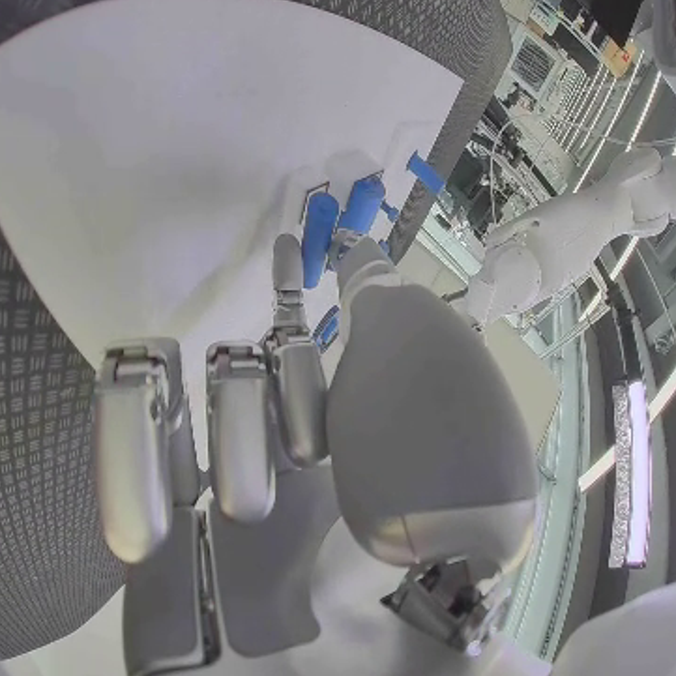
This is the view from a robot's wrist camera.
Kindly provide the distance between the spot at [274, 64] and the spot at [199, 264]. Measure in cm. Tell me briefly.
About 7.6 centimeters apart.
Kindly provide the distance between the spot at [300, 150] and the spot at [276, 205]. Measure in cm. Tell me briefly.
About 2.7 centimeters apart.
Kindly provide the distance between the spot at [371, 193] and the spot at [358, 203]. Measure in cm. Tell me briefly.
About 1.0 centimeters apart.
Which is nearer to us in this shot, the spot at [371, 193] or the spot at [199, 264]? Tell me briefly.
The spot at [199, 264], I think.
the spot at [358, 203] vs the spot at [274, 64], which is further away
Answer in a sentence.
The more distant is the spot at [358, 203].
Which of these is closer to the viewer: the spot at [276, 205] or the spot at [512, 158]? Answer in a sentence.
The nearer one is the spot at [276, 205].
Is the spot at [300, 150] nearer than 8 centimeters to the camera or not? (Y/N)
N.
